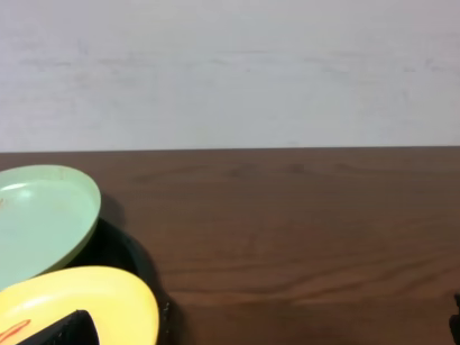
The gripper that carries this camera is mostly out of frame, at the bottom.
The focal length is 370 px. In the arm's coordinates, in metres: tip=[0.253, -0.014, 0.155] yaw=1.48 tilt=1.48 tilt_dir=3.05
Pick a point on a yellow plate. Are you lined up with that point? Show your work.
Yellow plate: at (100, 290)
Going straight down, the gripper lands: below the image
Error right in the image ~ -0.134 m
Error up in the image ~ 0.156 m
Image right, in the arm's axes = (cos(yaw), sin(yaw)) = (cos(1.48), sin(1.48)) = (0.091, 0.996)
Image up, in the arm's axes = (-sin(yaw), cos(yaw)) = (-0.996, 0.091)
Move = error right * image right + error up * image up = -0.134 * (0.091, 0.996) + 0.156 * (-0.996, 0.091) = (-0.168, -0.119) m
New position = tip + move = (0.253, -0.014) + (-0.168, -0.119) = (0.085, -0.133) m
Distance to move = sqrt((-0.168)**2 + (-0.119)**2) = 0.206 m
Lined up (within 0.02 m)? 0.206 >= 0.02, so no
